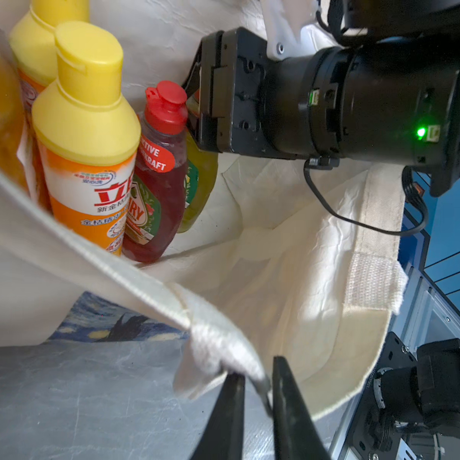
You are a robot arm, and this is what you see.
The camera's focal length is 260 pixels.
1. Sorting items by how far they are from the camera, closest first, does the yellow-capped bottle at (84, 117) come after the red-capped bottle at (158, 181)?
no
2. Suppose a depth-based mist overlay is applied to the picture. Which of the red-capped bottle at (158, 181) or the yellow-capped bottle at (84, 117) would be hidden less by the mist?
the yellow-capped bottle
